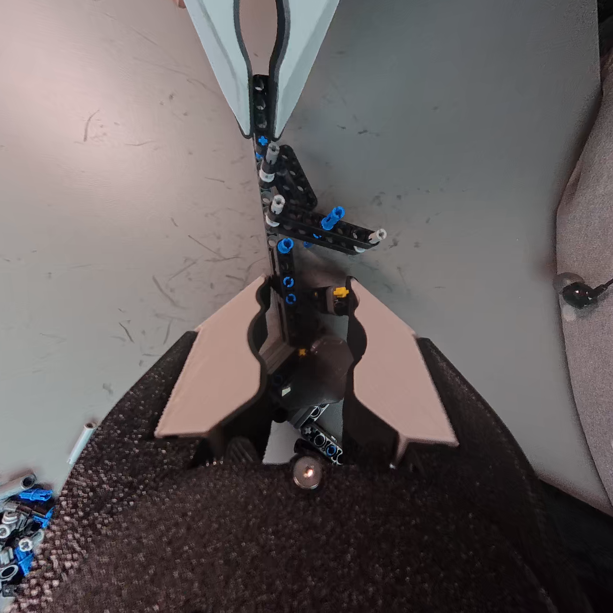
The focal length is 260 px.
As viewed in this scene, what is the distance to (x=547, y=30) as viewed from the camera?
0.163 metres

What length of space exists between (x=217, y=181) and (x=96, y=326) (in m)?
0.114

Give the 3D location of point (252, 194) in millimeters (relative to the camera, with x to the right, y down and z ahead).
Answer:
(-33, -69, 158)

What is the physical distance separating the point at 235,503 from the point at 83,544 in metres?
0.027

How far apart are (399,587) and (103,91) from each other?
249 mm

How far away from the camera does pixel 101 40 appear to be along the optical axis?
0.156 m

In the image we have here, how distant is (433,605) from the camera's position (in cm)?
3.7

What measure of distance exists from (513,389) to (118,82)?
30.8cm

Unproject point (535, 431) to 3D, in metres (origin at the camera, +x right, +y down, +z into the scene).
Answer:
(0.143, 0.078, 0.161)

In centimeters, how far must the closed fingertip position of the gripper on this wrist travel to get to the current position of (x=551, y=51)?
21.5

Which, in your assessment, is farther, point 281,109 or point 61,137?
point 61,137

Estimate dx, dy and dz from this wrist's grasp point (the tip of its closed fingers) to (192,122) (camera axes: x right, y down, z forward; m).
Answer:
(-0.070, -0.098, 0.005)

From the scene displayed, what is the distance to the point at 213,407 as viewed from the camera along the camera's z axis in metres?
0.068

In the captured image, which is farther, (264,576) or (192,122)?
(192,122)

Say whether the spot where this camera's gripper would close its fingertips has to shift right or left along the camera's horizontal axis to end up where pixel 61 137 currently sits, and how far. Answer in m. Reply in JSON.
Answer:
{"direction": "left", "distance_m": 0.148}

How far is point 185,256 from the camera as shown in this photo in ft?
0.515

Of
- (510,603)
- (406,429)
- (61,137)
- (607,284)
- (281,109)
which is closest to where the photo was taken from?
(510,603)

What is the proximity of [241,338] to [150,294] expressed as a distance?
0.098m

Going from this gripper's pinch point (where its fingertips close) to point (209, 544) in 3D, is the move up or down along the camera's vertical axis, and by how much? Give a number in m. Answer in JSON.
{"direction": "down", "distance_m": 0.054}

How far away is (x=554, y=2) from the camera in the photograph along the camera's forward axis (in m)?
0.163

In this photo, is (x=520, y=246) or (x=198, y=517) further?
(x=520, y=246)

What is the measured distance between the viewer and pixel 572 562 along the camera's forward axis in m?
0.139

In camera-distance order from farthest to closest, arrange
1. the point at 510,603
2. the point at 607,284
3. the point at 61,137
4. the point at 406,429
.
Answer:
the point at 61,137, the point at 607,284, the point at 406,429, the point at 510,603

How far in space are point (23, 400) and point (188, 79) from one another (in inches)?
8.55

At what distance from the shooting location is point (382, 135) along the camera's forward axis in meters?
0.161

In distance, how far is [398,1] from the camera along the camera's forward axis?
16.1cm

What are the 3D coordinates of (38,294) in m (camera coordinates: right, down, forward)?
(-0.160, -0.007, 0.154)
